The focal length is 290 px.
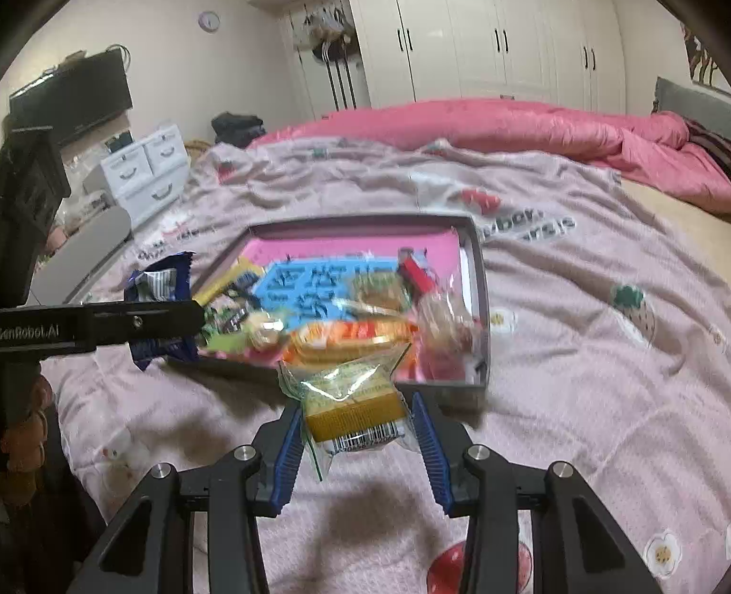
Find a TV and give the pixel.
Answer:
(77, 99)

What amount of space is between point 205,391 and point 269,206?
372 mm

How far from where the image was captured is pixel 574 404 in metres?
0.146

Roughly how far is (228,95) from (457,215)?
2.545 m

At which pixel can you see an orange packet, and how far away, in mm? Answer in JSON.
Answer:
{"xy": [352, 336], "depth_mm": 204}

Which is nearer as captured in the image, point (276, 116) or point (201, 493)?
point (201, 493)

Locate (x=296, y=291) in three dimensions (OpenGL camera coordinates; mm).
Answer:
(-72, 6, -298)

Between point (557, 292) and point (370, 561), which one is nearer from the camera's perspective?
point (370, 561)

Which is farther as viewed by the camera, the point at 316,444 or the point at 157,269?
the point at 157,269

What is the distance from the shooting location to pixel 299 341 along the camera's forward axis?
0.208 meters

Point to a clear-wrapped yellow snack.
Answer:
[352, 403]

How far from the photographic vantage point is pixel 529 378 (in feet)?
0.583

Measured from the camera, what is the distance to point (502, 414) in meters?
0.164

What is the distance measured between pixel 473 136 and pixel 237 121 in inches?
75.87

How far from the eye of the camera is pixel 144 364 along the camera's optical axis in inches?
5.53

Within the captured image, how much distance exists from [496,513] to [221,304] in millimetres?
284

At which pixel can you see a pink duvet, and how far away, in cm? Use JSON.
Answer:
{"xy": [509, 127], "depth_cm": 57.6}

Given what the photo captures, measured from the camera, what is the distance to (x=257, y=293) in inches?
12.17

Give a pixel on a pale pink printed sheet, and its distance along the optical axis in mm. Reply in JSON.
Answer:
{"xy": [581, 322], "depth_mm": 206}

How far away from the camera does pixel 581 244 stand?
250 millimetres

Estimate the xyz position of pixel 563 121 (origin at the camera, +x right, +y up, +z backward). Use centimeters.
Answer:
(55.1, 51.0, -56.8)

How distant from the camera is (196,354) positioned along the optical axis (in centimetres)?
13.8
